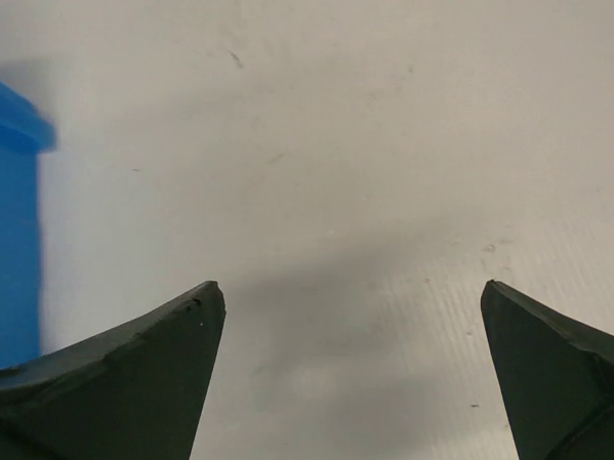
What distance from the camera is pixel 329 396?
235 millimetres

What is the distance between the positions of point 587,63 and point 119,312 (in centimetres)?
31.2

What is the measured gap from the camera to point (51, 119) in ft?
0.933

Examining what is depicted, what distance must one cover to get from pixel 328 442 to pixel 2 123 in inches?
9.10

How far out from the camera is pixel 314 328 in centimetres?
24.2

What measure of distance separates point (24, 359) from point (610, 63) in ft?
1.215

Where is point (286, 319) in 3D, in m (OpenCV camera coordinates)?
(-0.011, 0.049, 0.245)

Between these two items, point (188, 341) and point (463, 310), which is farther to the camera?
point (463, 310)

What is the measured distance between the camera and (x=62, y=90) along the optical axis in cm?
28.8

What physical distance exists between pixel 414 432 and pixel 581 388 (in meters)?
0.166

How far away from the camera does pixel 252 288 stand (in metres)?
0.251

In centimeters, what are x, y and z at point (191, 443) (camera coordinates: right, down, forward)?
(-3.1, 5.9, 12.4)

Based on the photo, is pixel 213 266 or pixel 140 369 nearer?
pixel 140 369

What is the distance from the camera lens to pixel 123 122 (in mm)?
279

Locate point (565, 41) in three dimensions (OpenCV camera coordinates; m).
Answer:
(0.159, -0.117, 0.257)

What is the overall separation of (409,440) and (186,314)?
0.533 feet

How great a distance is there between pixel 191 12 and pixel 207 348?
235 mm

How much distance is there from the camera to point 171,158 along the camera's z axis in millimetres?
272

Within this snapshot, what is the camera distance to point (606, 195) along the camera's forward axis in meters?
0.235

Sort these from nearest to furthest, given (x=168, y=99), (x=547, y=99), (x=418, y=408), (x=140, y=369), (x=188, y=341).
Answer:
(x=140, y=369) < (x=188, y=341) < (x=418, y=408) < (x=547, y=99) < (x=168, y=99)

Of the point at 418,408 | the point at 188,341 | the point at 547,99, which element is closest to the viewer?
the point at 188,341

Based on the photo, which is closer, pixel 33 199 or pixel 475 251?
pixel 475 251

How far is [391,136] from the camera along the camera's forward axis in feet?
0.845
